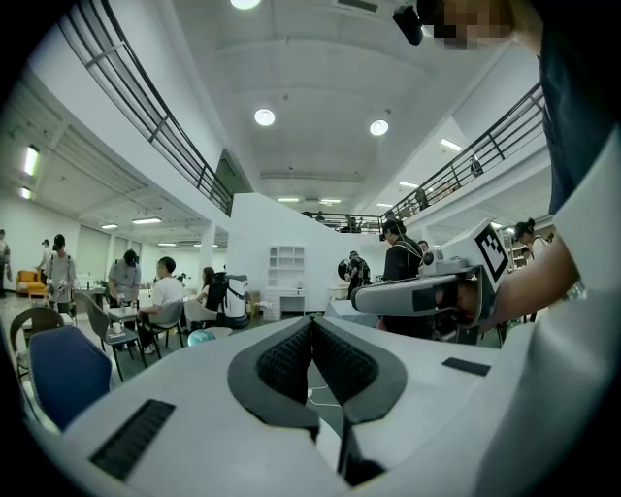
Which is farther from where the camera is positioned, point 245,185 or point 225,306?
point 245,185

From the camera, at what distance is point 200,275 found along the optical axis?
10.076ft

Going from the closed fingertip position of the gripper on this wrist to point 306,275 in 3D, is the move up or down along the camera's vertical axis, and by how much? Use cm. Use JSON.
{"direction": "down", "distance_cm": 79.1}

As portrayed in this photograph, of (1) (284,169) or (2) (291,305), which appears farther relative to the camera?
(1) (284,169)

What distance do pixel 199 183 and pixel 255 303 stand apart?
3.280 m

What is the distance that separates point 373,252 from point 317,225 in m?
3.338

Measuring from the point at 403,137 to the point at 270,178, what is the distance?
6.470m

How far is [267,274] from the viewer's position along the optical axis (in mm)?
4130

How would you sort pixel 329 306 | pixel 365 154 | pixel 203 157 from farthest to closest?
1. pixel 365 154
2. pixel 203 157
3. pixel 329 306

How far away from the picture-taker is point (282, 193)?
29.193 feet

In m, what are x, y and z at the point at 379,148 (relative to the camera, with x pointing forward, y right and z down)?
(5.062, 2.835, -4.099)

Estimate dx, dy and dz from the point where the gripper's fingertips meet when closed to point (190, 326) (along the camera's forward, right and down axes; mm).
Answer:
(1074, -1295, 800)

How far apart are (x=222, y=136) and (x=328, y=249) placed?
16.338 feet

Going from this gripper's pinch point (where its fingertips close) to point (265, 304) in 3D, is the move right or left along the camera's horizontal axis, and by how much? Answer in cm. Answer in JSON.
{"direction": "left", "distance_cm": 110.0}

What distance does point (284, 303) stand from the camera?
13.116ft

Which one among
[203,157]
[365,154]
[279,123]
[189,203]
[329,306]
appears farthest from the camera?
[365,154]

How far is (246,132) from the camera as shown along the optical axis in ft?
14.734

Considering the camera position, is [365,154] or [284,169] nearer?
[365,154]

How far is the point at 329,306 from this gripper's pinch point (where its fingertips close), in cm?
202.2

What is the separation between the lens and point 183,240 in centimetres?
570.9

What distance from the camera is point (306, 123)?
14.028 ft

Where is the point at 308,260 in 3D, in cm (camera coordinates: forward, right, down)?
(440.7, -9.9, 41.8)

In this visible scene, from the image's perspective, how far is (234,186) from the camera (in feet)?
22.829

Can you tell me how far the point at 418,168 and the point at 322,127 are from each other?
482.0 centimetres

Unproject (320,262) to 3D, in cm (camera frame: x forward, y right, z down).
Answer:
(446.8, 28.8, 48.4)

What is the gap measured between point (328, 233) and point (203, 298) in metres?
3.817

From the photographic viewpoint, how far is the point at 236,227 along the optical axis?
4.355m
